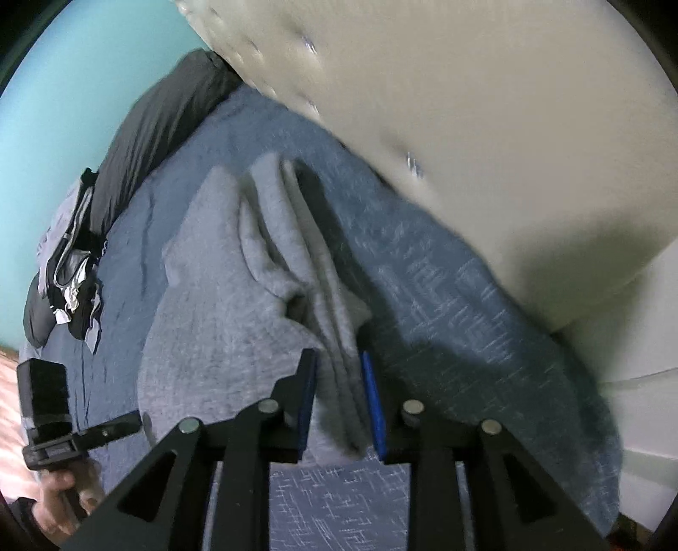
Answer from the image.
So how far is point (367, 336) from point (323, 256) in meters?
0.061
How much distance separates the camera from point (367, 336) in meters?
0.173
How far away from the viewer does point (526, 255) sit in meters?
0.109
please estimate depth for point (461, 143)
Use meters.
0.101
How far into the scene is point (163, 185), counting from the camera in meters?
0.557
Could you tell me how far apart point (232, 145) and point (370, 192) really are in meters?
0.372
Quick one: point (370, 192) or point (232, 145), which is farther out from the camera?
point (232, 145)
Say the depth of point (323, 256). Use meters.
0.173
